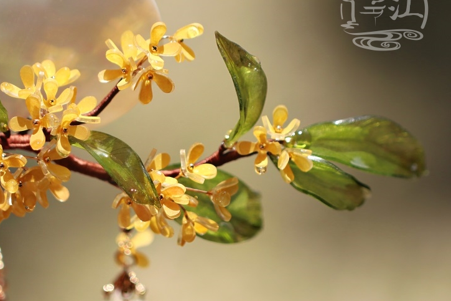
**How much length does the green leaf near (366, 145) have in cm?**
2.9

**Does a 5 cm opening suffice to grasp the flower cluster near (177, 198) across its width?**
Yes

**Hey, how wide's the green leaf near (366, 145) in cm?**
1.2

